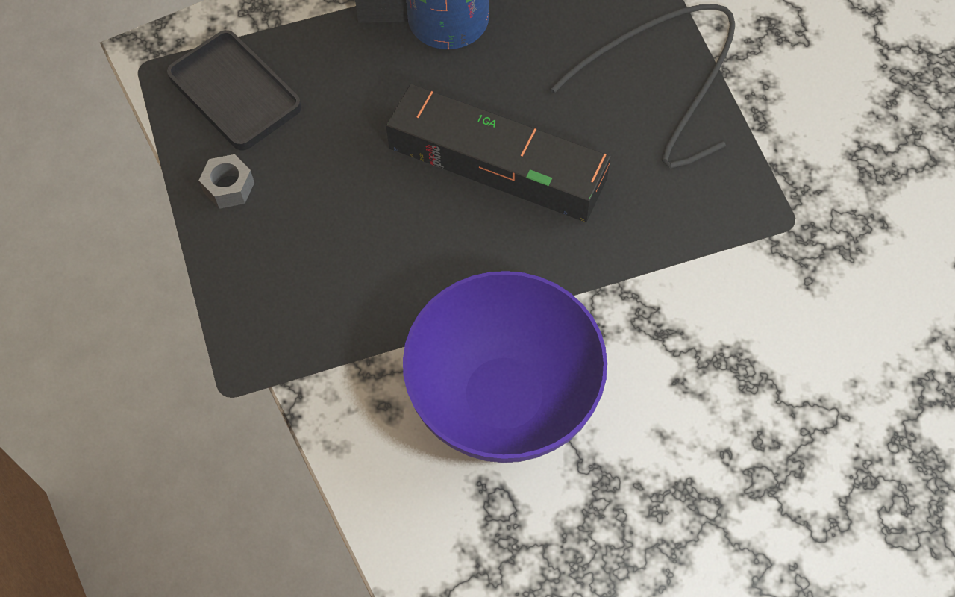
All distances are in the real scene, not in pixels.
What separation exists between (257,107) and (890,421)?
60.2 cm

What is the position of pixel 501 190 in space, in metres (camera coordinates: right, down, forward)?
(0.020, -0.093, 1.077)

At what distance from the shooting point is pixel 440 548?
0.936 m

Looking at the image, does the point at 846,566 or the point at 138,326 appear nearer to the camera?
the point at 846,566

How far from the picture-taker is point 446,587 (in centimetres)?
92.3

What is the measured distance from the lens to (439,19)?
3.620 ft

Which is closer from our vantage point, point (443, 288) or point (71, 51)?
point (443, 288)

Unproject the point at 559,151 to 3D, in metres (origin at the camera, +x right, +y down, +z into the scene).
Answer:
(0.069, -0.124, 1.051)

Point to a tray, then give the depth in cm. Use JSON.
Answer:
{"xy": [234, 89], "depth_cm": 112.6}

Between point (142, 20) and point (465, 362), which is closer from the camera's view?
point (465, 362)

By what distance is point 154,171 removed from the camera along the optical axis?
212.6 cm

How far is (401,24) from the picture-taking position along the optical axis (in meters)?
1.161

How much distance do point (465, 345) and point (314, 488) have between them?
934 mm

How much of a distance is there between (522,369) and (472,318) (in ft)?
0.188

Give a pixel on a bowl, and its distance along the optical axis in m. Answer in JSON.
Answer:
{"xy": [504, 366], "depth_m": 0.999}

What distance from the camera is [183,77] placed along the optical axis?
113.3cm

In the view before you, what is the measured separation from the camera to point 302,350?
1011mm

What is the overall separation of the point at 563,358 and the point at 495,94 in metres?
0.274

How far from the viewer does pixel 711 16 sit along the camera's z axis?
1162 millimetres
